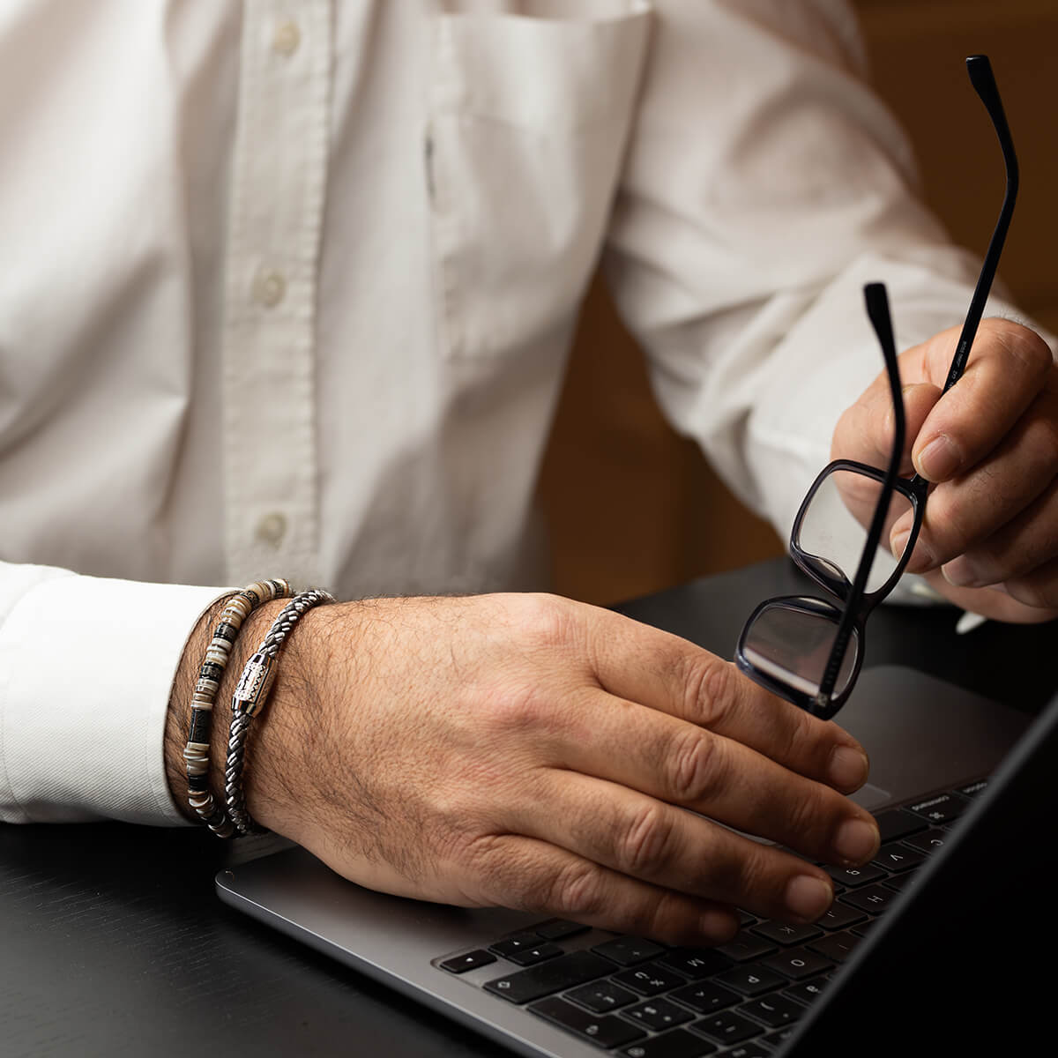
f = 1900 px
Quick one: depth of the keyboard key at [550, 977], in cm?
I'd say 49.9 cm.
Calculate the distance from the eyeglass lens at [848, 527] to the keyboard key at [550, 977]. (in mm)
254 mm
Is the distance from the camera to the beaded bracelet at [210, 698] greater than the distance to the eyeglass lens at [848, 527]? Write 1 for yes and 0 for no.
0
